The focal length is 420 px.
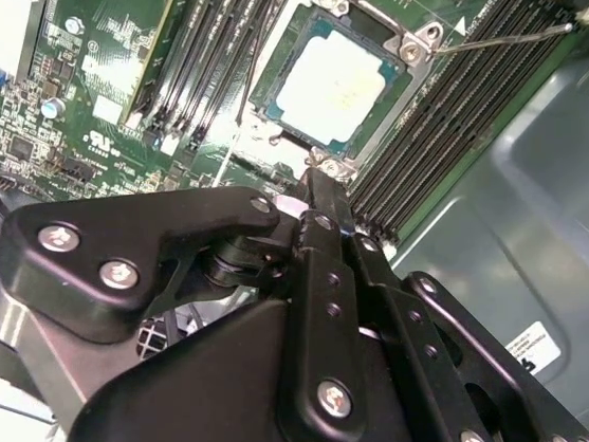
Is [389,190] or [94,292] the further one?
[389,190]

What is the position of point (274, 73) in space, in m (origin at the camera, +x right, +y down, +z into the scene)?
(-0.010, -0.074, 0.207)

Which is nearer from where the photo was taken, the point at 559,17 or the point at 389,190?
the point at 559,17

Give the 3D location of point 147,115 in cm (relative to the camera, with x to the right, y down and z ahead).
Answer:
(-7.4, -5.3, 20.9)

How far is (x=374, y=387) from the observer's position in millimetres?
78

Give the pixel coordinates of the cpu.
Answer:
[334, 77]

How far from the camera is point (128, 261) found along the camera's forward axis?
0.072 meters

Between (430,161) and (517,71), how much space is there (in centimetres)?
6.0

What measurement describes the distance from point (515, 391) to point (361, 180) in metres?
0.158

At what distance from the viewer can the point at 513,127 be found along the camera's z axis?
0.721 feet

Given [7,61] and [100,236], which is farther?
[7,61]

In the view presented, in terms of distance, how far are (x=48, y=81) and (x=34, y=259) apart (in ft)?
0.605

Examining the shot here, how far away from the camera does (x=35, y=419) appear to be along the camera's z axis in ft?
0.754

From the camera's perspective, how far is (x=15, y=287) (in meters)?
0.065

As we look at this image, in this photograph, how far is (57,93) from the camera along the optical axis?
21.2 centimetres

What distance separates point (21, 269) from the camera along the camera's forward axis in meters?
0.063

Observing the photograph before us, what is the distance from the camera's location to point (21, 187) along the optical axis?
244 millimetres

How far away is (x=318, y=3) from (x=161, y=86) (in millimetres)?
86
